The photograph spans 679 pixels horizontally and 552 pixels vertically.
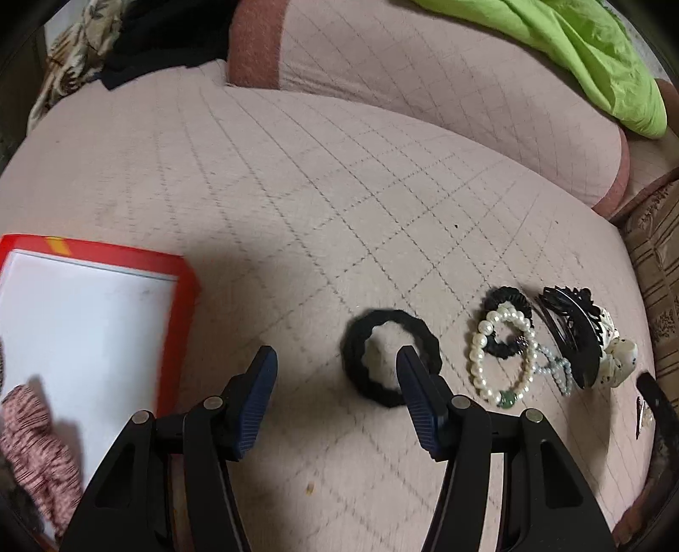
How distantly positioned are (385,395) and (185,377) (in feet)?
0.357

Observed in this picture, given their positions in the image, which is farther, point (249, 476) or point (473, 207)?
point (473, 207)

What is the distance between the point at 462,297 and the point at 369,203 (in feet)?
0.311

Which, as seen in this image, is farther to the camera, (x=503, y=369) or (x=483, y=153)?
(x=483, y=153)

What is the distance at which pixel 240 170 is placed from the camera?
181 millimetres

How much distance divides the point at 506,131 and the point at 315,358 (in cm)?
39.7

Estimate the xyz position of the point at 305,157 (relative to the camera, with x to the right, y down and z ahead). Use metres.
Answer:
(-0.027, -0.105, 0.197)

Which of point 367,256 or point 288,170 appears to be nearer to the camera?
point 367,256

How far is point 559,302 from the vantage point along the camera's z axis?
0.153 m

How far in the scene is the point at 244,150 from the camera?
0.193m

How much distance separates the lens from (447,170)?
0.225m

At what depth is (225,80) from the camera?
0.272 meters

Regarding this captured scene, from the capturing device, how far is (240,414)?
0.229ft

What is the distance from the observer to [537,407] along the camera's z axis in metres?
0.141

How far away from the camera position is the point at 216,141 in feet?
0.638

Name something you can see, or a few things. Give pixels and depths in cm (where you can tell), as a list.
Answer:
- white spotted scrunchie (619, 356)
- pearl bracelet (479, 352)
- red-rimmed tray (180, 276): 11.0 cm
- checked scrunchie (29, 424)
- black hair tie (352, 352)

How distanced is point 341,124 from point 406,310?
199mm

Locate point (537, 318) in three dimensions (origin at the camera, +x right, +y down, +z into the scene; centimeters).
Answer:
(16.8, 2.9, 17.1)
